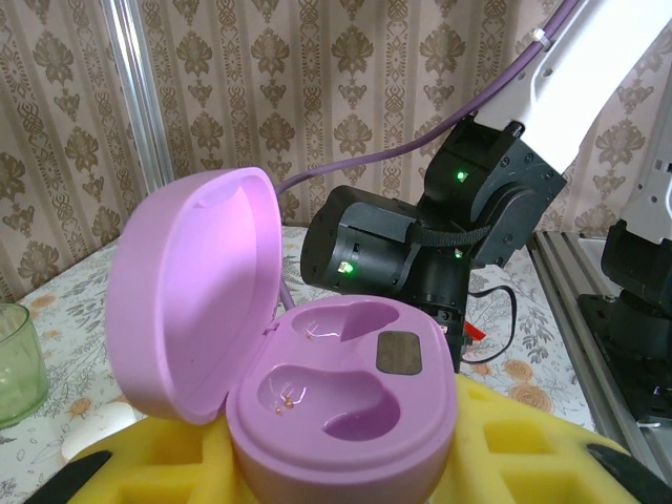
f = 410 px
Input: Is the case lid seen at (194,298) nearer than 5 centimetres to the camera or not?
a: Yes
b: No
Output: b
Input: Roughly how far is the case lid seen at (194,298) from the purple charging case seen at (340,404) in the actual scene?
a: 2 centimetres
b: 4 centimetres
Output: b
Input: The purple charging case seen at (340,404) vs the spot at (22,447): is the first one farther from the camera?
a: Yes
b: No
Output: b
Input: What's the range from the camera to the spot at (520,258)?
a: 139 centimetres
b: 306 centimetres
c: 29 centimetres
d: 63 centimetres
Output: d
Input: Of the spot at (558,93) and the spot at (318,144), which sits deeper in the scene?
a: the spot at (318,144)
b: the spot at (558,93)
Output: a
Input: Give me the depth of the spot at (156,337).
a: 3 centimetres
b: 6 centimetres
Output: b
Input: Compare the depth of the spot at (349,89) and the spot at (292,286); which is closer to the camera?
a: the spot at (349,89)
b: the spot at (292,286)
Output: b
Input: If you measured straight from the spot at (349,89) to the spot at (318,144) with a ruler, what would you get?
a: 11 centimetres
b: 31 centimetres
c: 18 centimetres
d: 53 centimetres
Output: a
